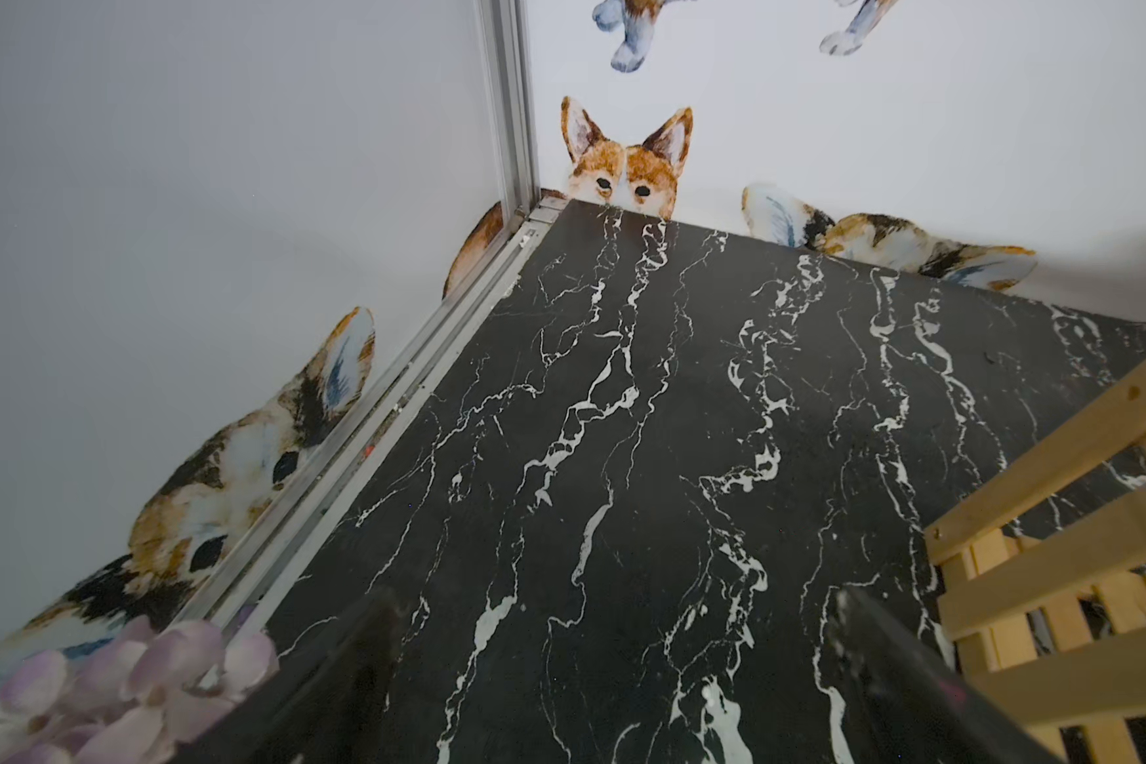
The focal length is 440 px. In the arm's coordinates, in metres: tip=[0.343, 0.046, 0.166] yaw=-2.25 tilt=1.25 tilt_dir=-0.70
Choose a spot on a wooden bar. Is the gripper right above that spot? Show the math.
Wooden bar: at (1073, 446)
Going straight down, the gripper lands at: (595, 724)
Gap right in the image ≈ 0.198 m
Gap up in the image ≈ 0.076 m
Image right, in the arm's axes = (cos(yaw), sin(yaw)) = (cos(-2.25), sin(-2.25)) = (-0.628, -0.778)
Image up, in the arm's axes = (-sin(yaw), cos(yaw)) = (0.778, -0.628)
Move = gap right × image right + gap up × image up = 0.198 × (-0.628, -0.778) + 0.076 × (0.778, -0.628) = (-0.065, -0.202) m
Target = tip + move = (0.343, 0.046) + (-0.065, -0.202) = (0.278, -0.156) m
Distance to move = √((-0.065)² + (-0.202)²) = 0.212 m
Lined up (within 0.02 m)? 0.212 ≥ 0.02, so no
